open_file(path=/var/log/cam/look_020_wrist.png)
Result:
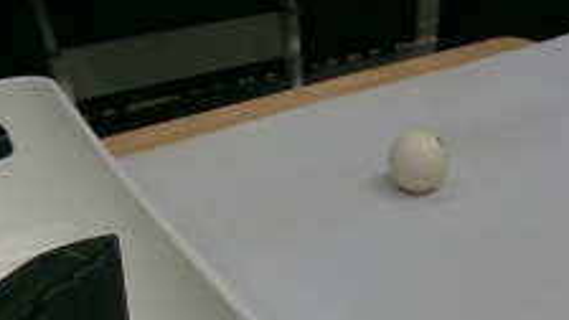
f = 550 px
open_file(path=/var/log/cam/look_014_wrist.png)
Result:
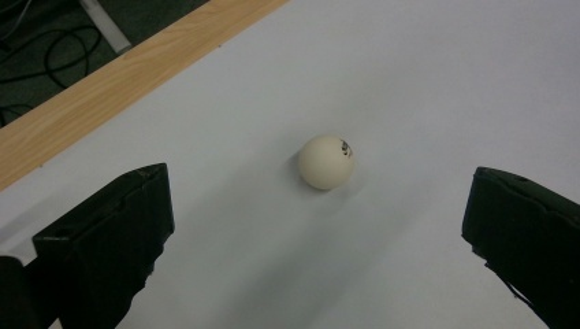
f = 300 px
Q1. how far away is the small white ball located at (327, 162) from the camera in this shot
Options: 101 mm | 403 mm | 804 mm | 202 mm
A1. 202 mm

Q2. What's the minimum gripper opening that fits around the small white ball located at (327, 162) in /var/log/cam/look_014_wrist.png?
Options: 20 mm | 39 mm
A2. 39 mm

